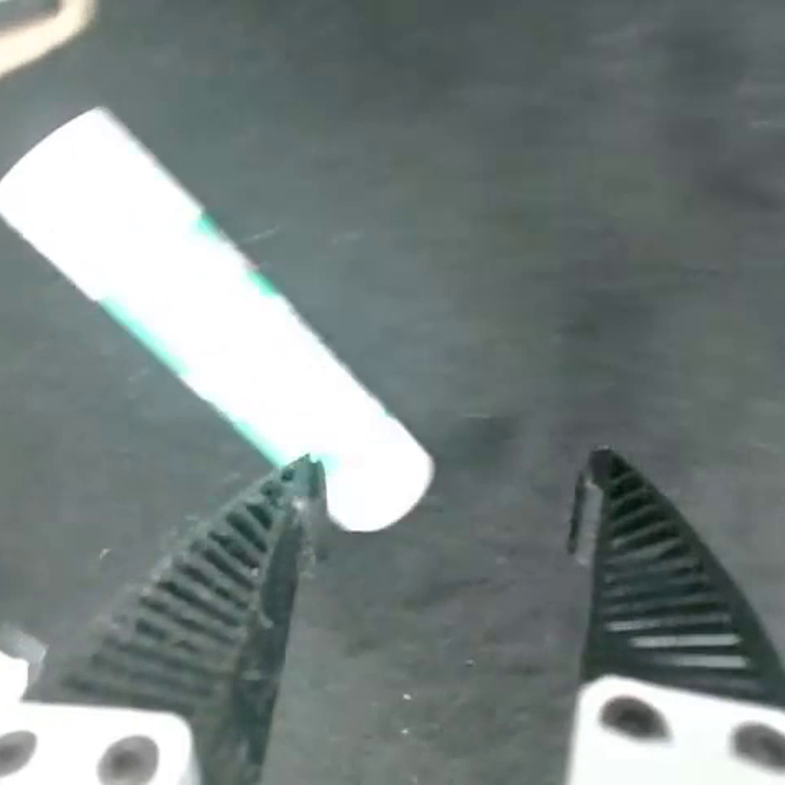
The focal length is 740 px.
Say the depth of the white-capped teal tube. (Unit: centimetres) 13.5
